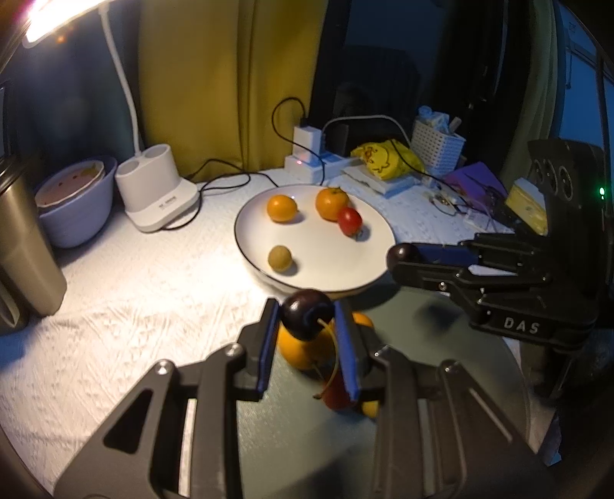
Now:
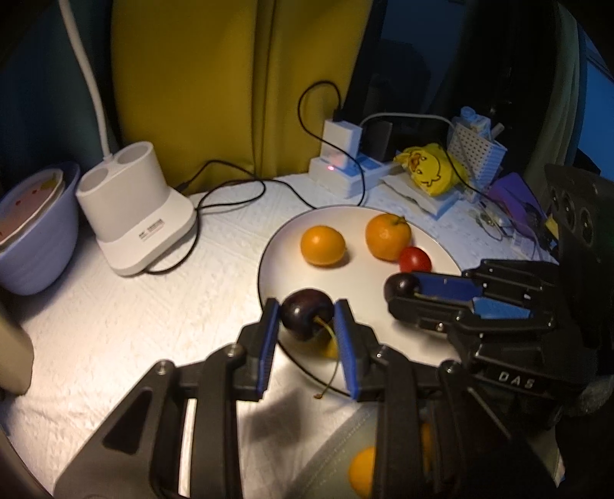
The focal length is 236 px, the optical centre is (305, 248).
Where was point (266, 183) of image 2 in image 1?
[251, 175]
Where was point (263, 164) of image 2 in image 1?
[249, 161]
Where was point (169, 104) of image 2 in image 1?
[180, 118]
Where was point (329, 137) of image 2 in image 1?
[297, 139]
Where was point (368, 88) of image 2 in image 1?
[333, 98]
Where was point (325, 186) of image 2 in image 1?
[296, 176]
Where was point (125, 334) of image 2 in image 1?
[145, 264]
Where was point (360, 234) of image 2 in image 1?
[312, 203]
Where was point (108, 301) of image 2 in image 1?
[133, 247]
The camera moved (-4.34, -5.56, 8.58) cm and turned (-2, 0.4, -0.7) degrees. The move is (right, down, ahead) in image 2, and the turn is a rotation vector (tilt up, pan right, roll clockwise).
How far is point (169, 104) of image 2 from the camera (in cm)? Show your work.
In image 1: (180, 118)
Lens distortion: too large to triangulate
Estimated depth ≈ 16.8 cm
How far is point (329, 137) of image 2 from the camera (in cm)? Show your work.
In image 1: (297, 139)
Lens distortion: too large to triangulate
Estimated depth ≈ 27.4 cm
